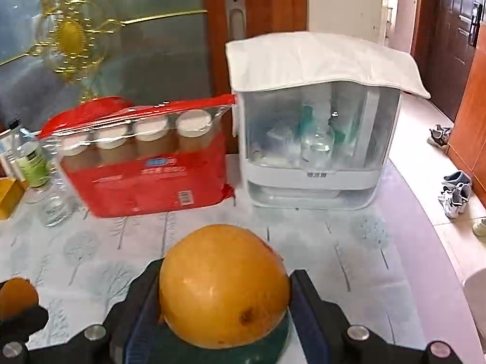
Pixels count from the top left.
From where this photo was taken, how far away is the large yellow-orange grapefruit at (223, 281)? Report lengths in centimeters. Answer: about 9.6 cm
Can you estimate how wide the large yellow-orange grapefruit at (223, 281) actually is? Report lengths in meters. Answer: about 0.048 m
